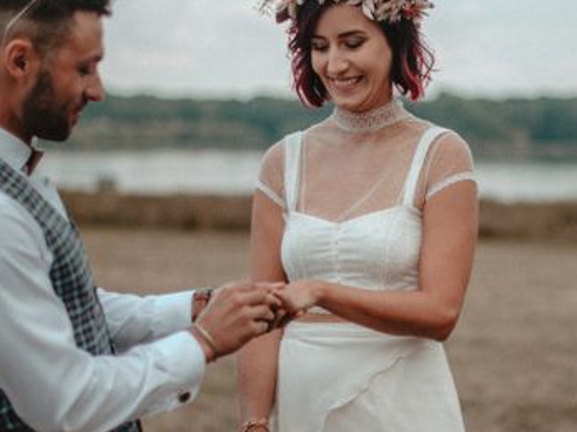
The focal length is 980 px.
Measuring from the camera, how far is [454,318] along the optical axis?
3.23m

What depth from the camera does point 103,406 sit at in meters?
2.34

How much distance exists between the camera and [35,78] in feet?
8.06

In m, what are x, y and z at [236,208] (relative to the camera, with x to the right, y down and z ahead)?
(-1.71, -0.24, 33.13)

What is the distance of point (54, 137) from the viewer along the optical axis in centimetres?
254

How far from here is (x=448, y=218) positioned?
3.31 m

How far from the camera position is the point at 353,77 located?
3542mm

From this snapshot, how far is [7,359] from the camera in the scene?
7.42ft

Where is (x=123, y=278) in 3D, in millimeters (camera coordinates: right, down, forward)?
(-3090, 1180, 18731)

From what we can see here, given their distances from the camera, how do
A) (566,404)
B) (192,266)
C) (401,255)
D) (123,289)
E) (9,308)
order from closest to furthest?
(9,308), (401,255), (566,404), (123,289), (192,266)

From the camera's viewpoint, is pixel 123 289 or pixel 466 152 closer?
pixel 466 152

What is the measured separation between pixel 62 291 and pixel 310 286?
88 centimetres

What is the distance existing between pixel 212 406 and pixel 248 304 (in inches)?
284

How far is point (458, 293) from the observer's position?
3242 mm

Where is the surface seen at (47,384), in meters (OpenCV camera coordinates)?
(-0.55, 0.39, 2.28)

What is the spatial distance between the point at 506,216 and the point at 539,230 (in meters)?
1.37

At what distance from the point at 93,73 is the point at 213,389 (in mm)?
8035

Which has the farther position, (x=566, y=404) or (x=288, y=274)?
(x=566, y=404)

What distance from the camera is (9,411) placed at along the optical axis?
2417mm

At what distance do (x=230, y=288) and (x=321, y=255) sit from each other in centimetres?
83

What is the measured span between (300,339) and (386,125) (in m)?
0.84

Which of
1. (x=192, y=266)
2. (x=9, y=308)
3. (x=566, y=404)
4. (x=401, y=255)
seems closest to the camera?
(x=9, y=308)

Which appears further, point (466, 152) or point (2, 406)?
point (466, 152)
